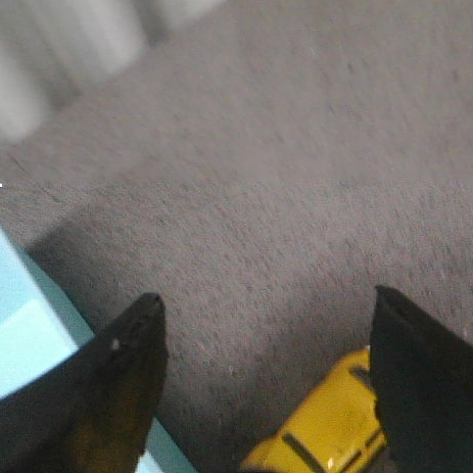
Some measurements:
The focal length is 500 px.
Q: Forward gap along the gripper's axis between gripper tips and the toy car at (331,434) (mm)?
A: About 90 mm.
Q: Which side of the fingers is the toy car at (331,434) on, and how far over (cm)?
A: Right: 3.4 cm.
